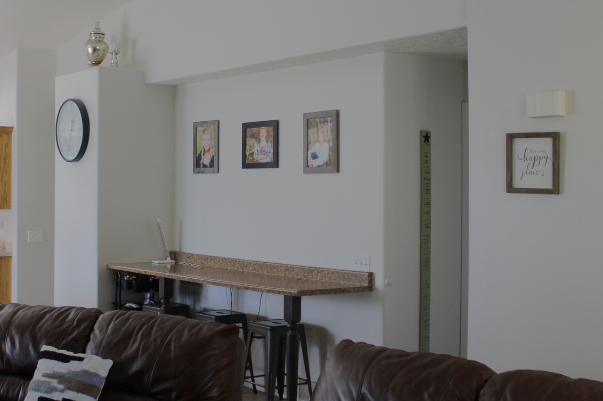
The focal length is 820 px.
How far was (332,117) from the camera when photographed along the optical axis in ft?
18.1

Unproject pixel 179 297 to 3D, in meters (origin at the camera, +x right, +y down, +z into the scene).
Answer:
(-1.01, 0.80, 6.74)

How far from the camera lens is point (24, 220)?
25.3ft

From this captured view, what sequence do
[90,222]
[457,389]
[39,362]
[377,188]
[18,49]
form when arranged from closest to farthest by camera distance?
[457,389]
[39,362]
[377,188]
[90,222]
[18,49]

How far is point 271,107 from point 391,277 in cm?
156

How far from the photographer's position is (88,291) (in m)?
6.47

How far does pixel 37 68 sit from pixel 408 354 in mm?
5904

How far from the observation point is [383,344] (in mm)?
5229

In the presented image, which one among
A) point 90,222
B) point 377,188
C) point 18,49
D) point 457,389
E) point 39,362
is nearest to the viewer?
point 457,389

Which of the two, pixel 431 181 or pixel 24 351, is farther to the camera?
pixel 431 181

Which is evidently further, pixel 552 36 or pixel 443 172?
pixel 443 172

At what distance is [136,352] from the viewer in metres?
3.66

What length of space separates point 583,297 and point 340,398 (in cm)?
153

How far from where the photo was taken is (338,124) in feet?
18.0

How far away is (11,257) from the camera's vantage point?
25.9 ft

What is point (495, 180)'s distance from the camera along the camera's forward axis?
4.31 m

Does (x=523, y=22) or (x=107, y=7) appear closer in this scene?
(x=523, y=22)

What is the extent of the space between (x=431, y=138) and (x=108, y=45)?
3.10 m

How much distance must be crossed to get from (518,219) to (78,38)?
4.89 metres

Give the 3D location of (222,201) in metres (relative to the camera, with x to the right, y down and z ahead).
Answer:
(-0.62, 0.01, 6.38)

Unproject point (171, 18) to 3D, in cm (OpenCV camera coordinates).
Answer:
(-103, -145, 641)

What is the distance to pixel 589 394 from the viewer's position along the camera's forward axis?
259 centimetres

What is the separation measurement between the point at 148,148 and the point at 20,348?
3.02m
